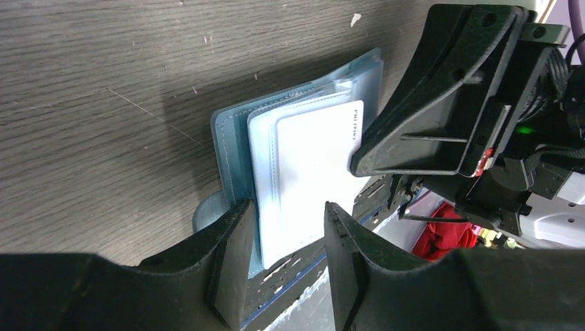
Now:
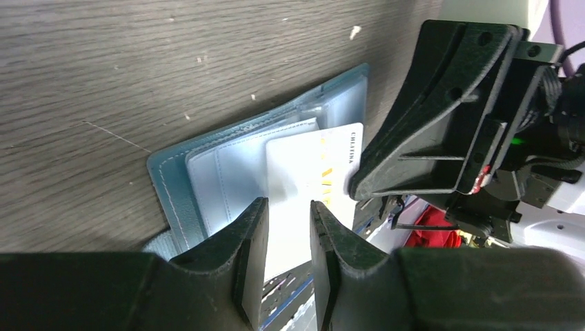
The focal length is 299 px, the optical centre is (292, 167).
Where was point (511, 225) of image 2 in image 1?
[520, 217]
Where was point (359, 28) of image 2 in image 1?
[359, 16]
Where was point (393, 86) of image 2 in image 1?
[398, 74]
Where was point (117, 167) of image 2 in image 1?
[134, 132]
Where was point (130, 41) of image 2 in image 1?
[145, 21]
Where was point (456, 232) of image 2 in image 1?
[471, 230]
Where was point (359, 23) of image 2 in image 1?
[358, 11]
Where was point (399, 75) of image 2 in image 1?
[404, 64]
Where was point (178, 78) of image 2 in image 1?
[186, 55]
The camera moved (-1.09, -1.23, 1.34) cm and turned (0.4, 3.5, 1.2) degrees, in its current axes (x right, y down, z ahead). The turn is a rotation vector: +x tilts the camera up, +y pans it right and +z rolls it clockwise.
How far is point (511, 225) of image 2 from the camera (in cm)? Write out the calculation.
Same point in image 1: (520, 217)
Lens distortion: small
Without the rotation = (520, 217) rotated by (-0.4, -3.5, -1.2) degrees = (494, 213)
Shift in x = 494 - 511 = -17 px
Pixels from centre = 494 - 292 = 202 px
Depth = (focal length * move right - pixels from centre * move ahead) / shift = (299 * (-1.09) - 202 * 1.34) / (-17) = (-325.91 - 270.68) / (-17) = -596.59 / (-17) = 35.1 cm
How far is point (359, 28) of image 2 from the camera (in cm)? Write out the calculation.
Same point in image 1: (359, 16)
Lens distortion: small
Without the rotation = (359, 16) rotated by (-0.4, -3.5, -1.2) degrees = (337, 19)
Shift in x = 337 - 359 = -22 px
Pixels from centre = 337 - 292 = 45 px
Depth = (focal length * move right - pixels from centre * move ahead) / shift = (299 * (-1.09) - 45 * 1.34) / (-22) = (-325.91 - 60.3) / (-22) = -386.21 / (-22) = 17.6 cm
